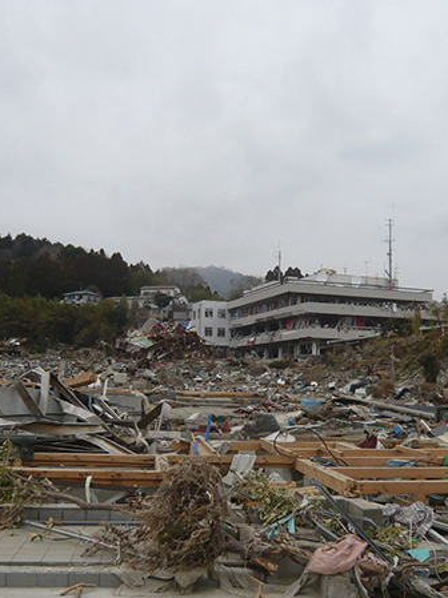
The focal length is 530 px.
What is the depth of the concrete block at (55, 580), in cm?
309.4
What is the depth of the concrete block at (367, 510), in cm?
378.7
